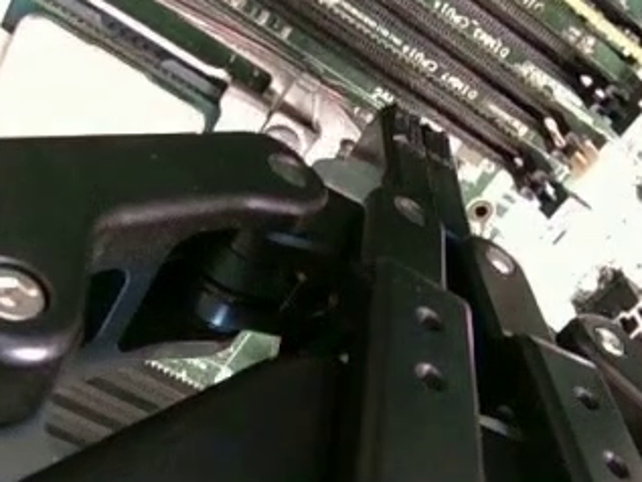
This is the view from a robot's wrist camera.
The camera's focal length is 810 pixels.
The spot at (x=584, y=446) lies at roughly 0.088 m from the camera.
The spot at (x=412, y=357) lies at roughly 0.089 m from the camera.
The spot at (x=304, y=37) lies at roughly 0.162 m from the camera.
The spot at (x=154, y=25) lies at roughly 0.160 m from the camera.
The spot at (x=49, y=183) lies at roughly 0.092 m from the camera.
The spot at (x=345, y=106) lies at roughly 0.168 m from the camera.
